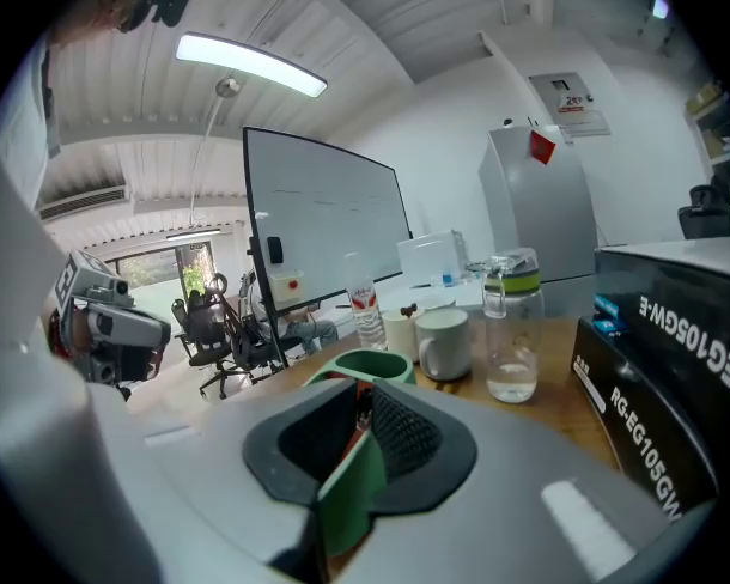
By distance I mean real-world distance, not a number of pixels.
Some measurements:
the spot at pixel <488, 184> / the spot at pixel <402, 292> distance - 97 centimetres
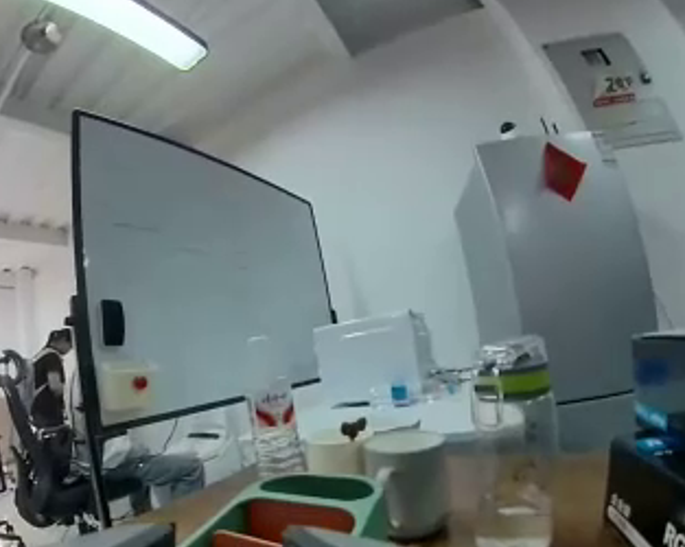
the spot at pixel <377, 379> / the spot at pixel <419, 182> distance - 124 centimetres
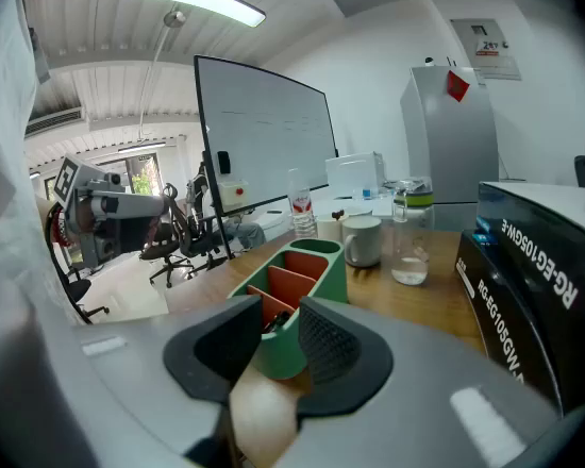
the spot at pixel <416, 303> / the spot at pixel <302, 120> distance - 128 centimetres
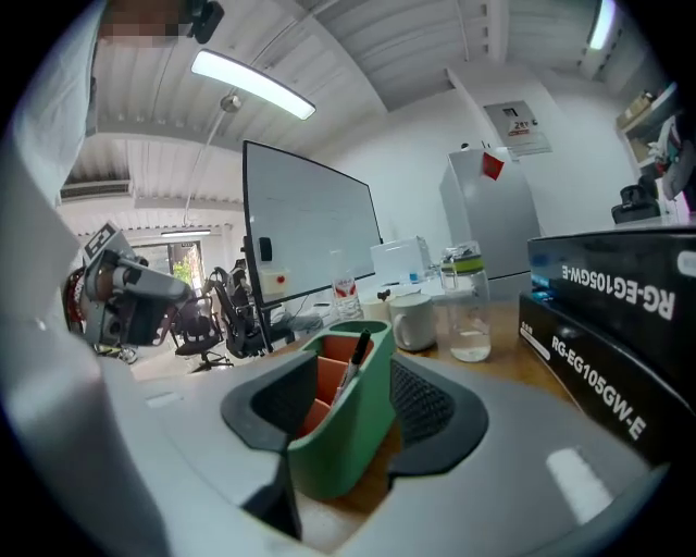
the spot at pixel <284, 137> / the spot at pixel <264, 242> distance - 232 centimetres
